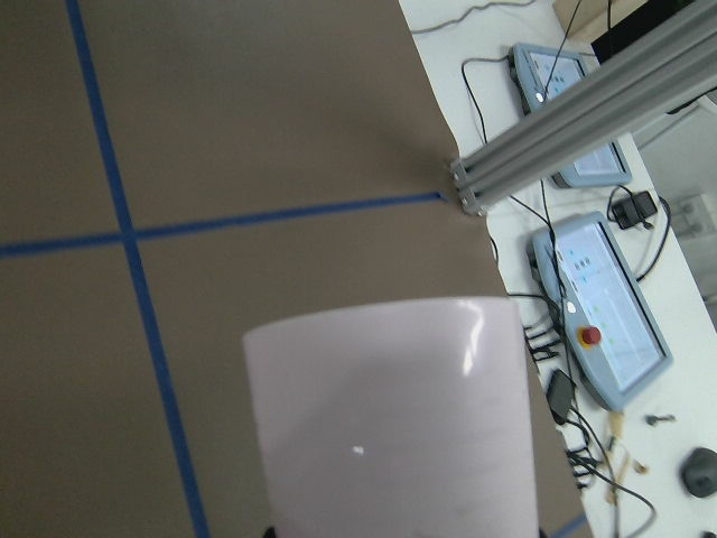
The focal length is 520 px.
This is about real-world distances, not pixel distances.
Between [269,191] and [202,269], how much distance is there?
10.4 cm

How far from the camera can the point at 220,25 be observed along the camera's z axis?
20.46 inches

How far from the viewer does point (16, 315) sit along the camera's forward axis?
0.353 m

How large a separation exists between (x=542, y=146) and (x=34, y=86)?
453mm

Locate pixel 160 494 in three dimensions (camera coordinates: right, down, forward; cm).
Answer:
(-14.1, 16.1, 36.7)

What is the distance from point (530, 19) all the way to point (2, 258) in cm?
105.4

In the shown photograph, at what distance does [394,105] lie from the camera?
24.26 inches

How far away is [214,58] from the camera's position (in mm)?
503

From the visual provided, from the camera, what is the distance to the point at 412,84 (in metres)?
0.645

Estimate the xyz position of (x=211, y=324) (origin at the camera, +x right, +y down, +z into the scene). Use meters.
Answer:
(-0.121, 0.047, 0.422)

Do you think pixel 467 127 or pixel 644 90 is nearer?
pixel 644 90

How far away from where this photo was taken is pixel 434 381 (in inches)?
4.83

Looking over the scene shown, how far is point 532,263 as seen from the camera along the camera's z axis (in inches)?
31.94

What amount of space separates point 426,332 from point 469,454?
32 millimetres

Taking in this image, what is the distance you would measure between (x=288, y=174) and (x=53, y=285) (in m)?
0.227

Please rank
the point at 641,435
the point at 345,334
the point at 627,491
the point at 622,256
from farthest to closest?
the point at 622,256 > the point at 641,435 > the point at 627,491 > the point at 345,334

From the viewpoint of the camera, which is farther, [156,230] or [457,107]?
[457,107]

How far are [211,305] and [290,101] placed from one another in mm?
236

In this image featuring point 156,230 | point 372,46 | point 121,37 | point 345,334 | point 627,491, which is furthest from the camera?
point 627,491

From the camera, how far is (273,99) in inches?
20.70

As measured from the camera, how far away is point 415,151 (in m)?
0.609

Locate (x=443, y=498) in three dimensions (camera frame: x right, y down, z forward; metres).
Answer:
(0.020, 0.055, 0.123)
